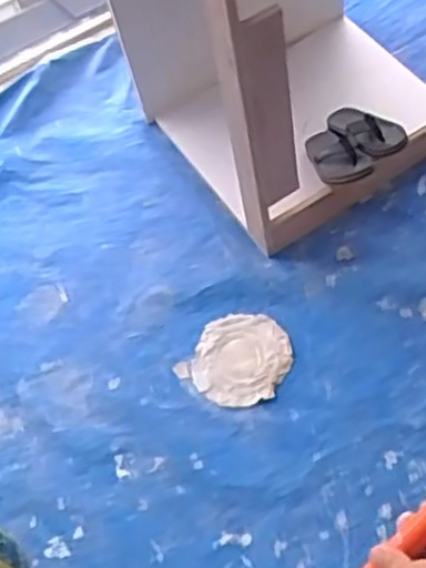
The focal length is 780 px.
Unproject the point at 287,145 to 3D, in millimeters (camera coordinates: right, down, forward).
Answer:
(134, -249, 1379)

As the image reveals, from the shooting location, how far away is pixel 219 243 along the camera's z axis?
162.4 centimetres

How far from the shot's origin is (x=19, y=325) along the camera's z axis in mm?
1633

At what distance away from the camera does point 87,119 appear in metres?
1.847

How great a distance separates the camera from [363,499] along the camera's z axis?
4.391 feet

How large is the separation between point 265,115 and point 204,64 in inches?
25.52

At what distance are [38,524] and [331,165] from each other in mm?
843

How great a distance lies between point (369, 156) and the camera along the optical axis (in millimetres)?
1558

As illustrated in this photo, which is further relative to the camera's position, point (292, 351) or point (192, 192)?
point (192, 192)

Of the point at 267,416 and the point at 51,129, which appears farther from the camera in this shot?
the point at 51,129

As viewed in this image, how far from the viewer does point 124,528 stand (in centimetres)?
139.9

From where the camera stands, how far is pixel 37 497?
1.446 m

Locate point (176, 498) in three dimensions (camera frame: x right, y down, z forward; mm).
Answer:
(-54, 355, 1403)

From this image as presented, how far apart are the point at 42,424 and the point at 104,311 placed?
24.1 centimetres

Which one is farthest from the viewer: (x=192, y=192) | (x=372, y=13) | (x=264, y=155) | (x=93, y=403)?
(x=372, y=13)

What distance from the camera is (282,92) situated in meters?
1.269

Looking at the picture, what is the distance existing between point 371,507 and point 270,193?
1.876ft

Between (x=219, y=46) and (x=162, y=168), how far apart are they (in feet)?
1.860

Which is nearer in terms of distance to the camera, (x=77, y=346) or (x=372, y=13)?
(x=77, y=346)

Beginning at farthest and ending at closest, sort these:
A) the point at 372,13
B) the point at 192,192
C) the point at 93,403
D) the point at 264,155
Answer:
1. the point at 372,13
2. the point at 192,192
3. the point at 93,403
4. the point at 264,155

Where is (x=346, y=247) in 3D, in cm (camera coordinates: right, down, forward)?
(27.4, -7.4, 157.6)

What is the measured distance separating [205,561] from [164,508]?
0.364 ft

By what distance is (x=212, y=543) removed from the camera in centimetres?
136.2
